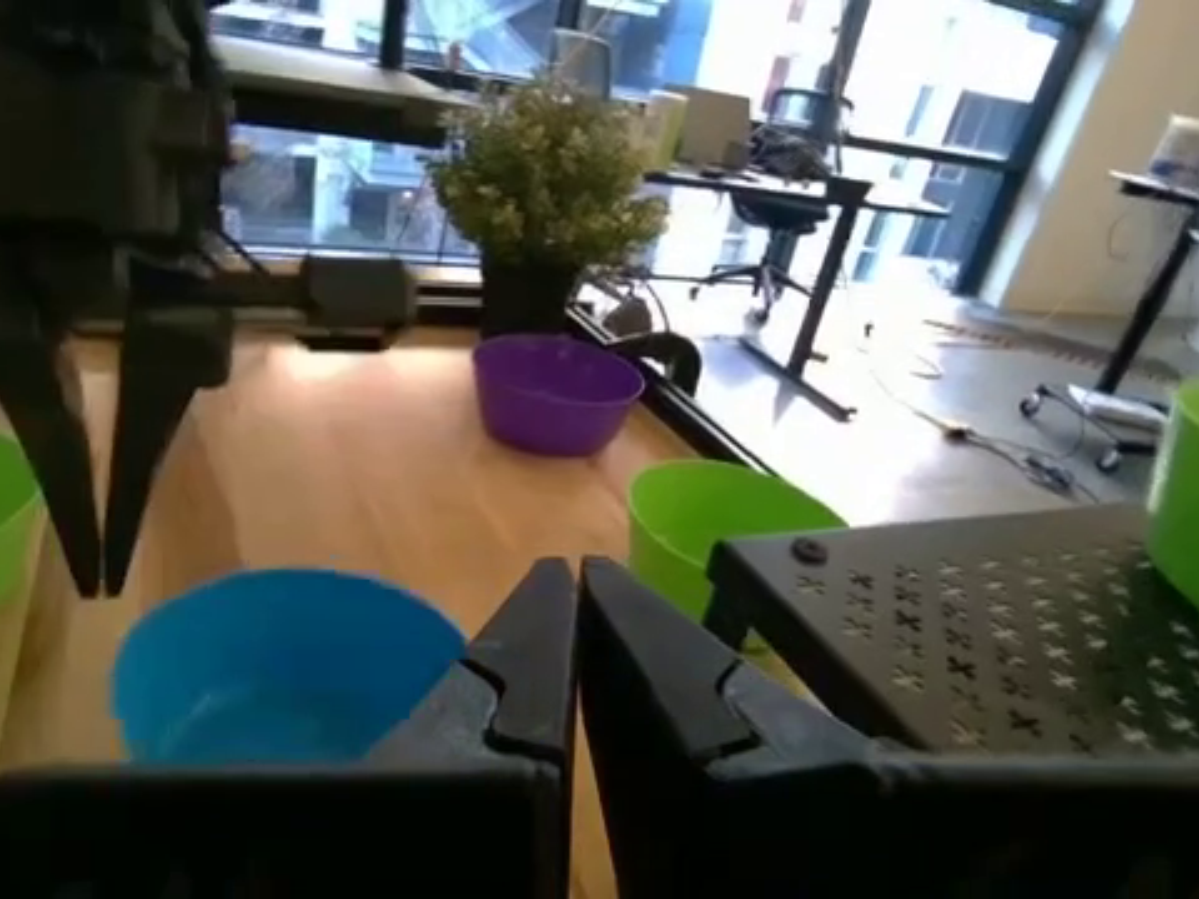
Q: Is the blue bowl located at [276, 670] less or more of a hazard to an arm working on the right side of the view than to one on the left?
A: less
Q: Cutting the print down the middle and keeping only the left piece, would you still have most of the blue bowl located at [276, 670]?
A: yes
